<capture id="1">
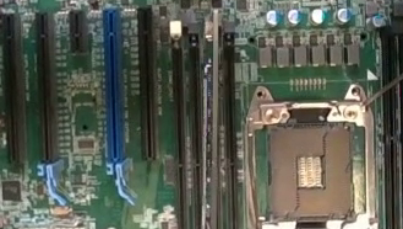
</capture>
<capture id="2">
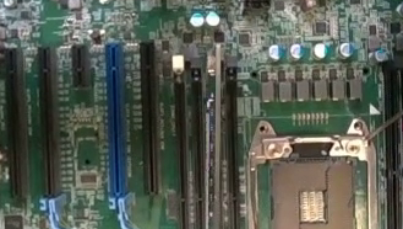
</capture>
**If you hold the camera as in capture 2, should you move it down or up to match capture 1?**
down

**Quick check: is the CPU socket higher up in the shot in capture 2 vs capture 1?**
no

